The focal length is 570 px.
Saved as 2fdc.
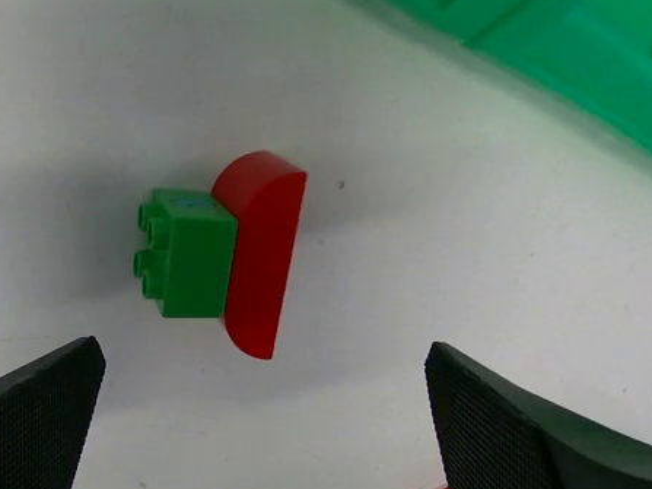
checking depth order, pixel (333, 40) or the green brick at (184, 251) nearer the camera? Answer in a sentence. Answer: That's the green brick at (184, 251).
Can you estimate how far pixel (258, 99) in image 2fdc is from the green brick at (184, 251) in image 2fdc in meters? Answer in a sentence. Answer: It comes to 0.058 m.
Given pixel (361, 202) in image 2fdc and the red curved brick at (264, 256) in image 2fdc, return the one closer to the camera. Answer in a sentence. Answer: I'd say the red curved brick at (264, 256) in image 2fdc.
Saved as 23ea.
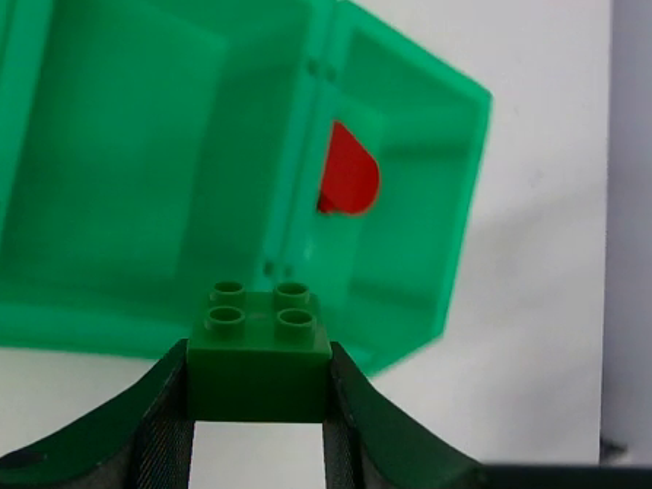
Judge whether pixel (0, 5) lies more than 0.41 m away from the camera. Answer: no
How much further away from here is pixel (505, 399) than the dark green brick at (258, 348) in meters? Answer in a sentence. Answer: I'd say 0.385 m.
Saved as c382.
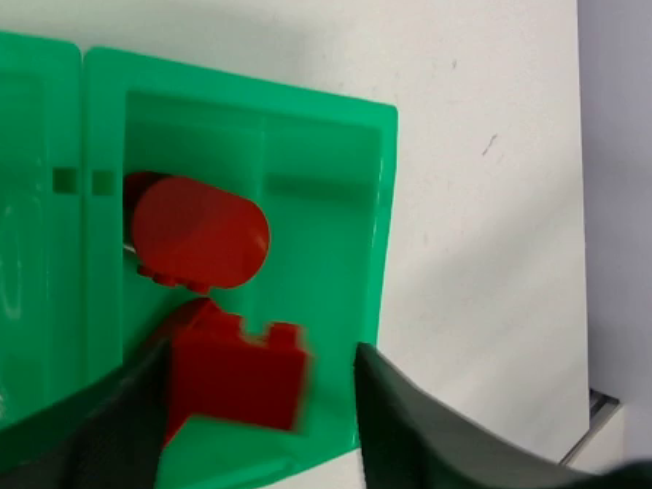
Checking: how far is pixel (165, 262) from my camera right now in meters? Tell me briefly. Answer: Maybe 0.212 m.
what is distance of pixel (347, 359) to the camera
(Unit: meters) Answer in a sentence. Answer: I'd say 0.234 m.
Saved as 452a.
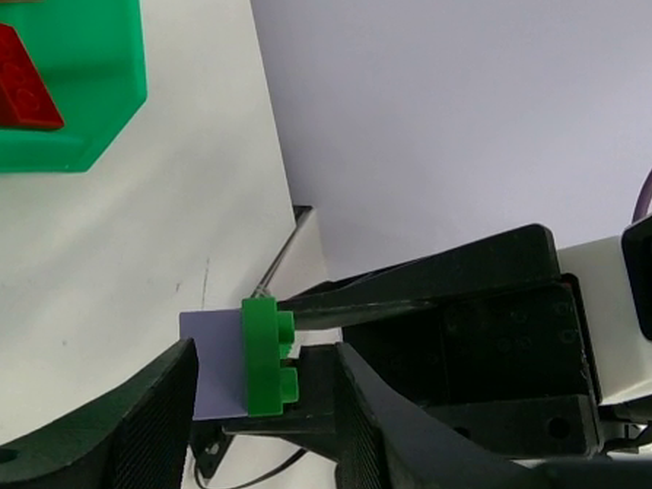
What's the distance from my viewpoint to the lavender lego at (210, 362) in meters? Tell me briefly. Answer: Roughly 0.157 m from the viewpoint.
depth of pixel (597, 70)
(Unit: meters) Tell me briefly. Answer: Somewhere near 0.599 m.
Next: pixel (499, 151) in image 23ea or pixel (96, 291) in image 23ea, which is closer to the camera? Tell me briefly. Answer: Should be pixel (96, 291) in image 23ea.
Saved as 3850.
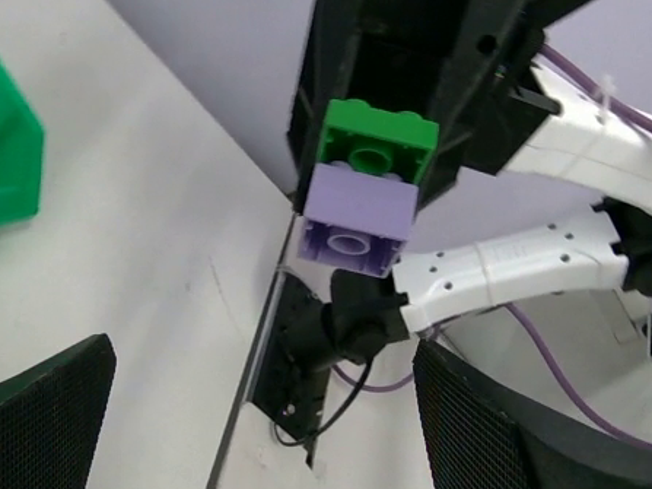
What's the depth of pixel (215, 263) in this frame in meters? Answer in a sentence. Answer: I'd estimate 0.594 m.
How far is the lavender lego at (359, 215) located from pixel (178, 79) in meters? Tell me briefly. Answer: Approximately 0.639 m.
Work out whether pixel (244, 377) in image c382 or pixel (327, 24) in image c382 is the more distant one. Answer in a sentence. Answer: I think pixel (327, 24) in image c382.
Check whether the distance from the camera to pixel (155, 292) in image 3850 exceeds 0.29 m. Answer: yes
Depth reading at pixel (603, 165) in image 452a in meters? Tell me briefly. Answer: Somewhere near 0.648 m.
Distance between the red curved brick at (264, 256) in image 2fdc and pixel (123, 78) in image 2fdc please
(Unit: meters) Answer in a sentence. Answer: It comes to 0.066 m.
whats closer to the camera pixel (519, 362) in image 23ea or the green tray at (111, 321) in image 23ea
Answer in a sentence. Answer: The green tray at (111, 321) in image 23ea is closer.
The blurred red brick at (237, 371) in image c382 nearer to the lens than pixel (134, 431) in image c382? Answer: no
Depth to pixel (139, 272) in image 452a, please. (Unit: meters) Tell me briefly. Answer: About 0.434 m.
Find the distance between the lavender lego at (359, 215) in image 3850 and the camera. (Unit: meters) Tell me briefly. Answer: Looks like 0.169 m.
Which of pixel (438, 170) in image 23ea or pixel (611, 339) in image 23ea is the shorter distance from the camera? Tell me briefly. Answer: Going with pixel (438, 170) in image 23ea.
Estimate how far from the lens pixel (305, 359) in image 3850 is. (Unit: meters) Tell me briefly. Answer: Maybe 0.585 m.
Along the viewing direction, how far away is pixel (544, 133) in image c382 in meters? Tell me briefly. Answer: About 0.432 m.
